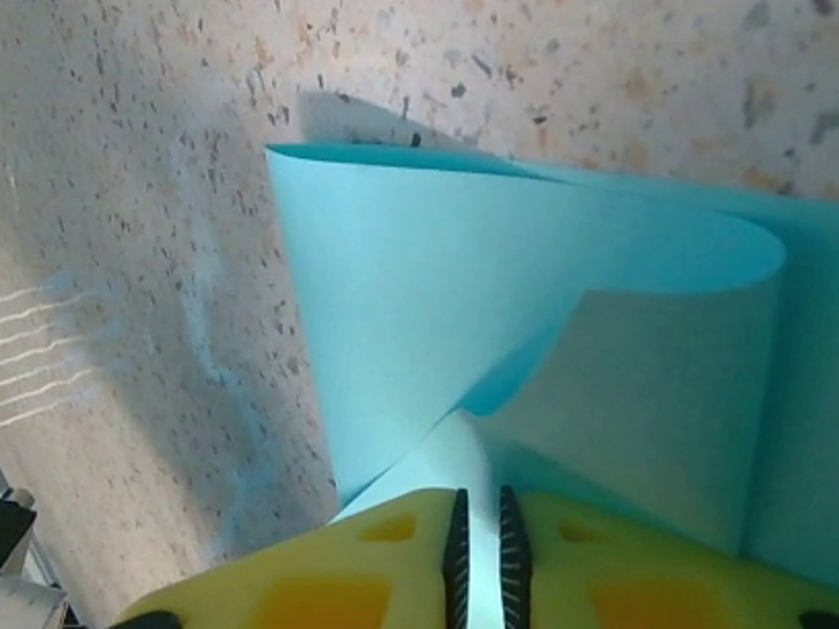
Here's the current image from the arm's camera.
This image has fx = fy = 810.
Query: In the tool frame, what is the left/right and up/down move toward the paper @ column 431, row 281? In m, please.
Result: 0.007 metres left, then 0.024 metres up
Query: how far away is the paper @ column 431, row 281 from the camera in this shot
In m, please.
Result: 0.096 metres
